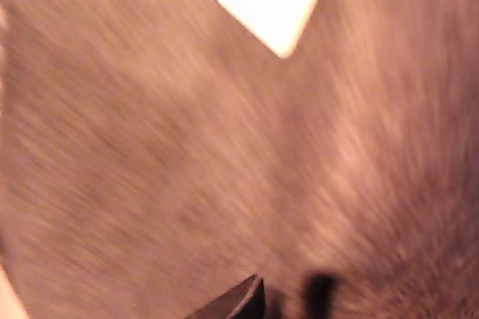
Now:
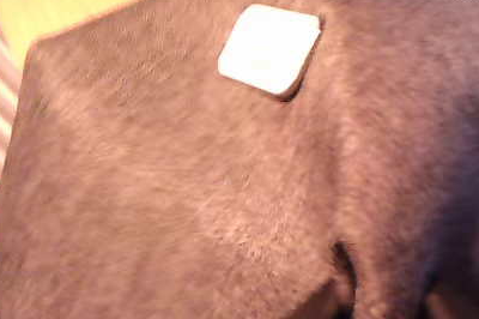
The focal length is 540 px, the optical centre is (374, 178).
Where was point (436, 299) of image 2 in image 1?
on the gripper
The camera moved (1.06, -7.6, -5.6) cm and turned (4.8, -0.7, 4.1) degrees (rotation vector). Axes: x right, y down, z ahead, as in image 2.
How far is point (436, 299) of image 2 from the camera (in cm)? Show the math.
In image 1: it moves with the camera, so can't triangulate
Depth by eye: about 11.6 cm
